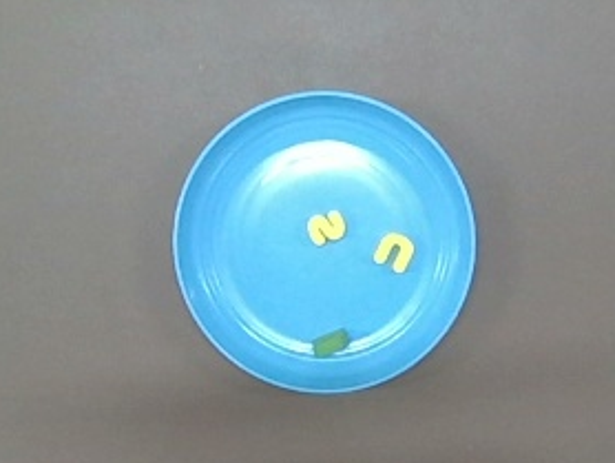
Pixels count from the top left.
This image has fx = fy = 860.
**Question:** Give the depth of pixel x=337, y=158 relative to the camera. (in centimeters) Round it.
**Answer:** 58 centimeters.

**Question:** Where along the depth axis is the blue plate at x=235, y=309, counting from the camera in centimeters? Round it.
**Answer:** Looks like 58 centimeters.

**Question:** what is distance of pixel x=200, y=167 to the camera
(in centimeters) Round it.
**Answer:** Maybe 57 centimeters.

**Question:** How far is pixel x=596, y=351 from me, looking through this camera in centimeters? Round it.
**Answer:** Looks like 59 centimeters.

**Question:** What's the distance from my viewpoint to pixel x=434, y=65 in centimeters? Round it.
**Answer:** It's roughly 58 centimeters from the lens.

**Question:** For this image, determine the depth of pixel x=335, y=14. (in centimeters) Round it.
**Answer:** The depth is 58 centimeters.

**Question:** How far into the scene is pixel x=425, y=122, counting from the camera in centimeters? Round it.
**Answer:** About 58 centimeters.

